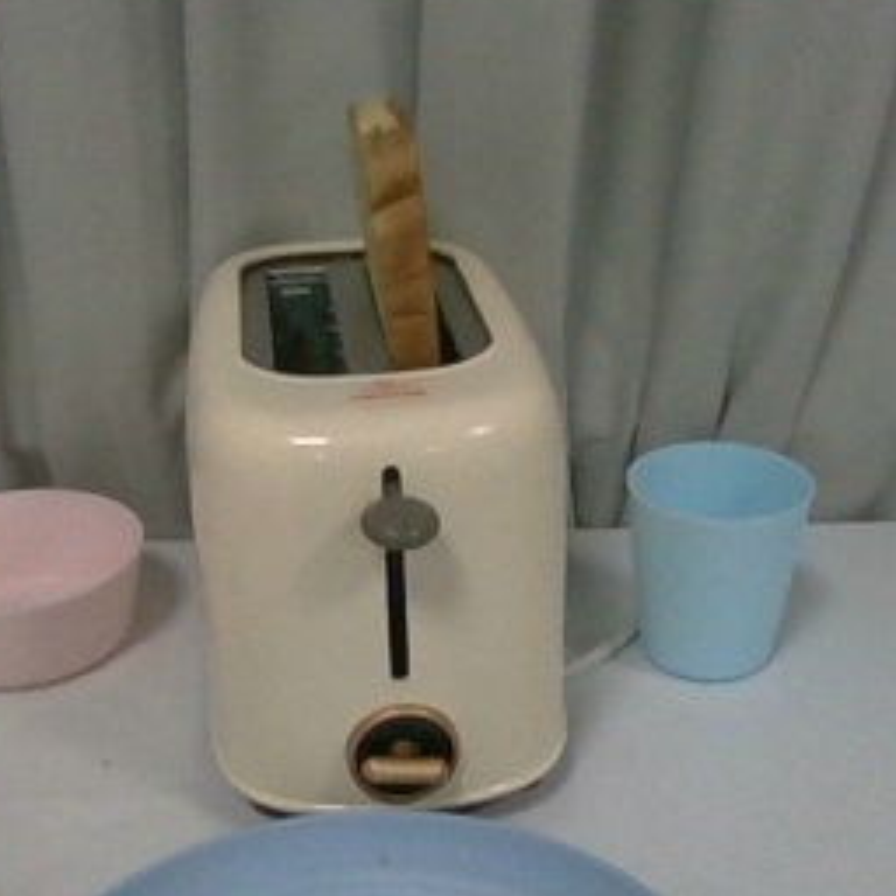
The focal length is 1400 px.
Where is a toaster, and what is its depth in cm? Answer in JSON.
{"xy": [379, 512], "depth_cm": 43.7}
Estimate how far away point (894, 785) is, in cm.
54.2
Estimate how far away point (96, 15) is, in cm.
56.7
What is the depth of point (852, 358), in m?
0.665
